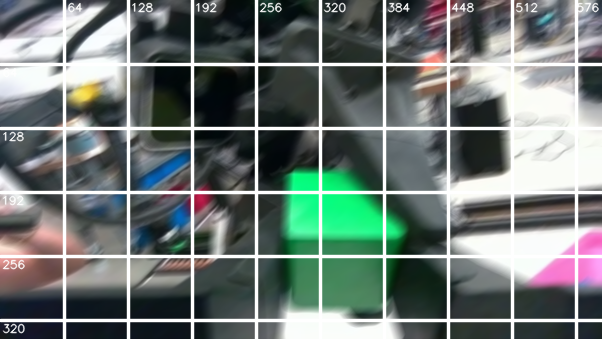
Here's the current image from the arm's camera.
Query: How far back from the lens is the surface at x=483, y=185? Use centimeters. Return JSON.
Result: {"answer_cm": 62.5}
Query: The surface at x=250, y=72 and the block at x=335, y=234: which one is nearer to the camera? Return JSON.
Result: {"answer": "block at x=335, y=234"}
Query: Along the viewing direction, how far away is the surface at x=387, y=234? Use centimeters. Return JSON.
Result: {"answer_cm": 7.9}
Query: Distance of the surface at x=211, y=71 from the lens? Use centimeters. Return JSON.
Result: {"answer_cm": 13.7}
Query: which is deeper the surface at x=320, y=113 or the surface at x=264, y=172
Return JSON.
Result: {"answer": "surface at x=264, y=172"}
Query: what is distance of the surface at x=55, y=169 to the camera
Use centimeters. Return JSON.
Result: {"answer_cm": 238.4}
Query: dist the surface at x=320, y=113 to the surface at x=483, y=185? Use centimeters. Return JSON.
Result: {"answer_cm": 63.7}
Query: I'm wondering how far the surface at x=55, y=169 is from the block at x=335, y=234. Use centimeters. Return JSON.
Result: {"answer_cm": 300.6}
